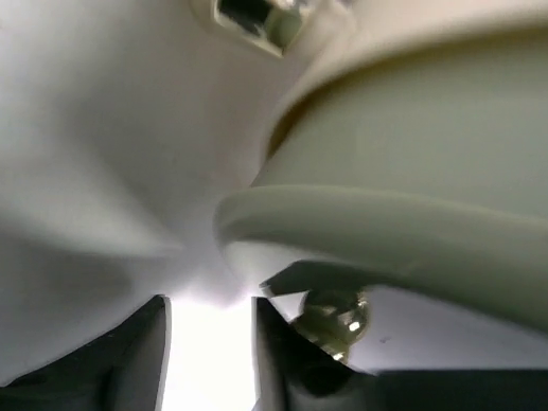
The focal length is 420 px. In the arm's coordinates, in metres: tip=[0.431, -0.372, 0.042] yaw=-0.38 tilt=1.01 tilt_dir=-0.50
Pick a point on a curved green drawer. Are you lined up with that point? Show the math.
Curved green drawer: at (424, 127)
Where the gripper would land, going straight down: (162, 277)
Offset right in the picture ≈ 0.020 m
Offset up in the picture ≈ 0.082 m
Picture right, in the arm's axes = (cos(yaw), sin(yaw)) = (cos(-0.38), sin(-0.38)) = (0.929, -0.371)
Picture up, in the arm's axes = (-sin(yaw), cos(yaw)) = (0.371, 0.929)
Move = offset right × picture right + offset up × picture up = 0.020 × (0.929, -0.371) + 0.082 × (0.371, 0.929) = (0.049, 0.069) m
New position = tip + move = (0.431, -0.372) + (0.049, 0.069) = (0.480, -0.303) m
Distance to move = √(0.049² + 0.069²) = 0.085 m
Lined up (within 0.02 m)? 0.085 ≥ 0.02, so no
